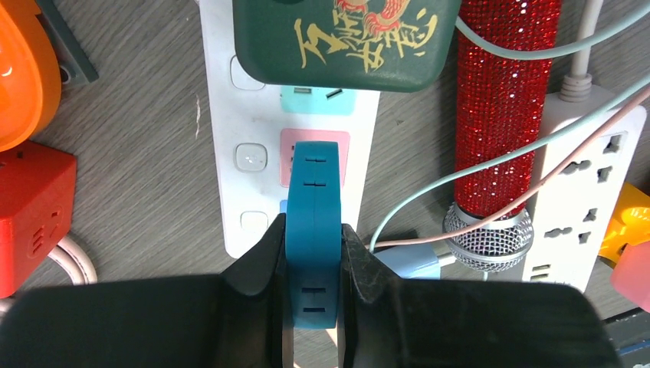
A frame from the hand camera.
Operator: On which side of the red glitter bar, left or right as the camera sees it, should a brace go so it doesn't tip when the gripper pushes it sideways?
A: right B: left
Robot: A: right
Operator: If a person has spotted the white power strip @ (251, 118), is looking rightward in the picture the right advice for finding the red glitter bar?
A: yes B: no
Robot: A: yes
